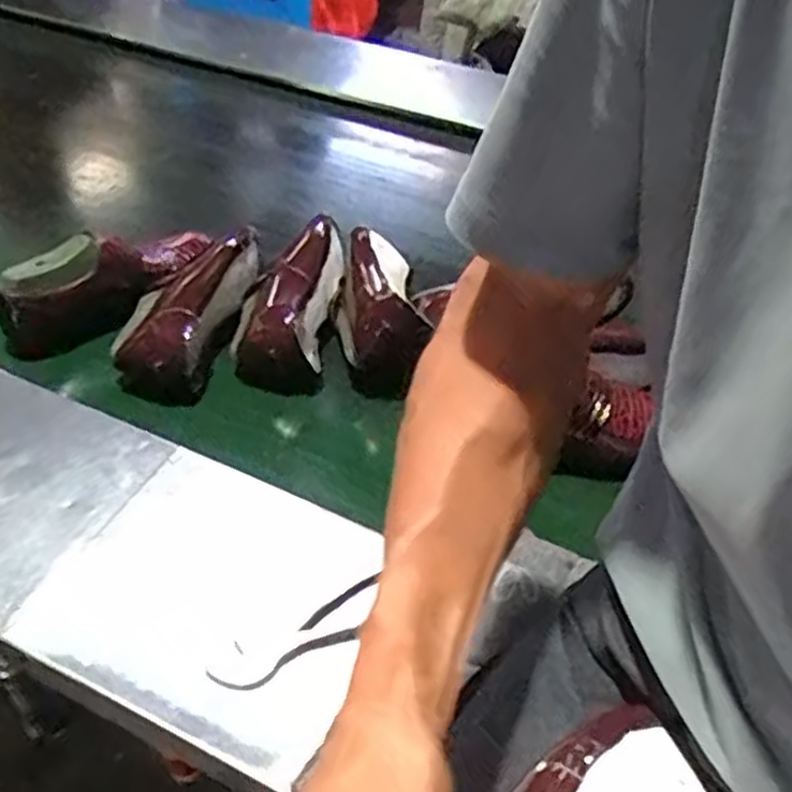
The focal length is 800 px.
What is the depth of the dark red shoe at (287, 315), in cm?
90.9
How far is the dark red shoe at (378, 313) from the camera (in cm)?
87.9
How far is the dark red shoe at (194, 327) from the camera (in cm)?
87.6
